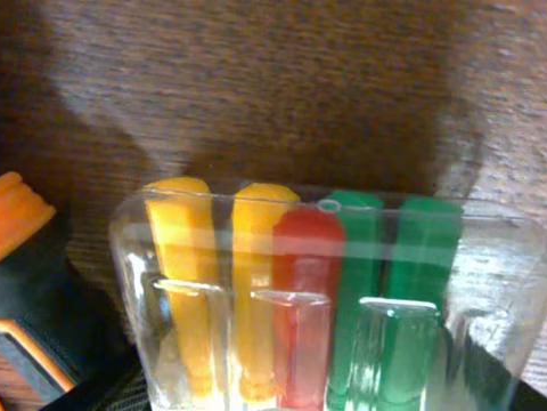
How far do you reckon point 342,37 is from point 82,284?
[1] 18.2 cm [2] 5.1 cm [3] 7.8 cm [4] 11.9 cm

[3]

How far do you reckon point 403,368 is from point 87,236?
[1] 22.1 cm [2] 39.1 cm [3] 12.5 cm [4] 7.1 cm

[4]

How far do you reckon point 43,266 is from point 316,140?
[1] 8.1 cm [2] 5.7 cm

[2]

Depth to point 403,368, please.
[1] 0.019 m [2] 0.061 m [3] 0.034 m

[2]

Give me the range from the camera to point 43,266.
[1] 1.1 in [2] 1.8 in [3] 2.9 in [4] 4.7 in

[3]

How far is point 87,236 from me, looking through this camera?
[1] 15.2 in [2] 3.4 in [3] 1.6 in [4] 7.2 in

[2]

